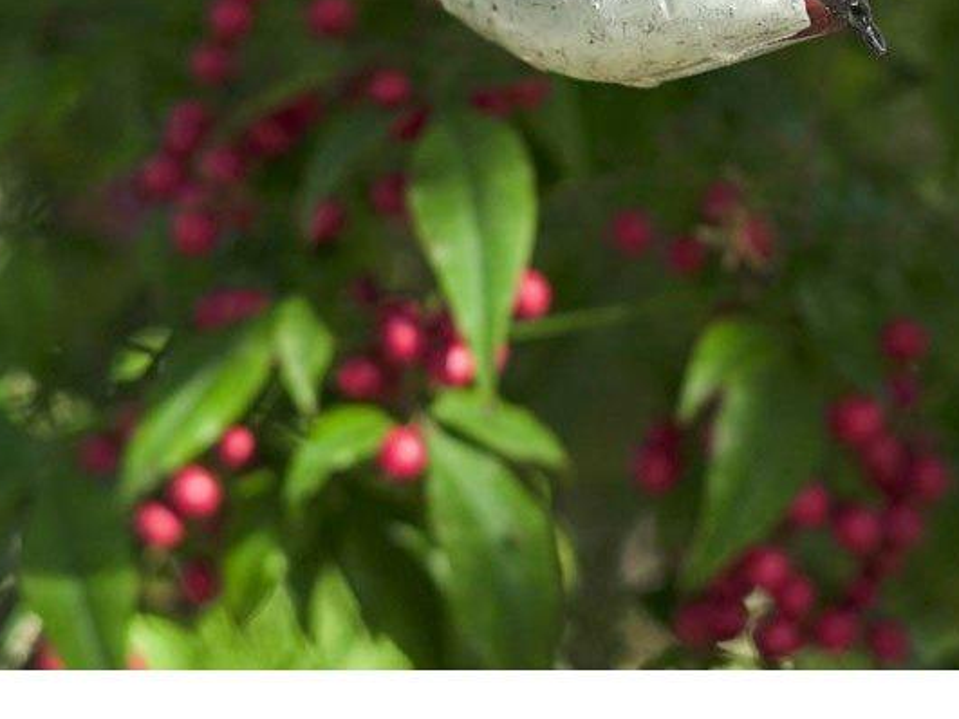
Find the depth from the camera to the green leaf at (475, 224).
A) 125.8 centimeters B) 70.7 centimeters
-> B
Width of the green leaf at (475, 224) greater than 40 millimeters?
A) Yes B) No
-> B
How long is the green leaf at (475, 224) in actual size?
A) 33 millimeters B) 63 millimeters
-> B
